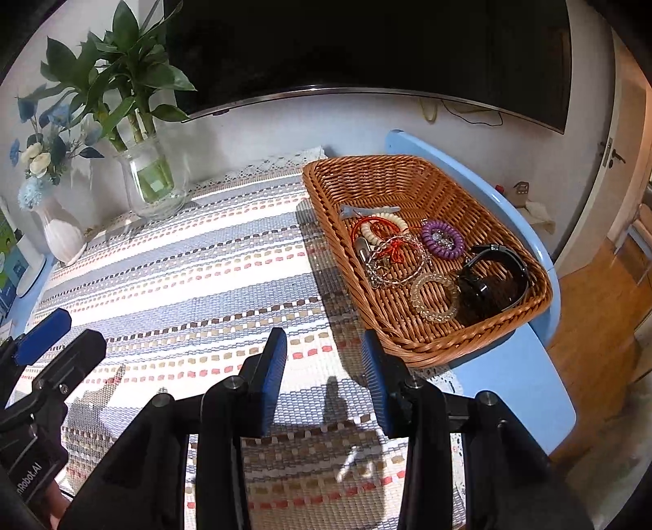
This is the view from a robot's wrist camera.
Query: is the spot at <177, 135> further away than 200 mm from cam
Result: yep
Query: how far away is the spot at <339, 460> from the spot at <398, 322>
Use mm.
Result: 125 mm
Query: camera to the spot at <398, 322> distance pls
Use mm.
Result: 209 mm
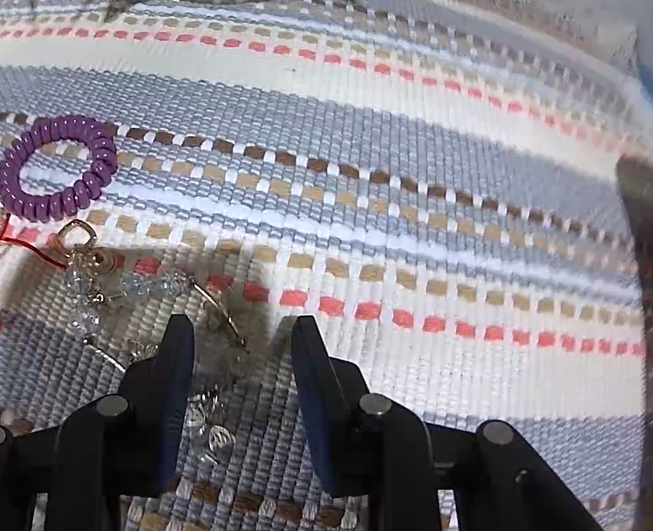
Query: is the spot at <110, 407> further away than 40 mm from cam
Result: yep
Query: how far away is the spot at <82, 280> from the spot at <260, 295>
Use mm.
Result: 63 mm
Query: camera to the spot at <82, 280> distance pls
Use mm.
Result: 126 mm
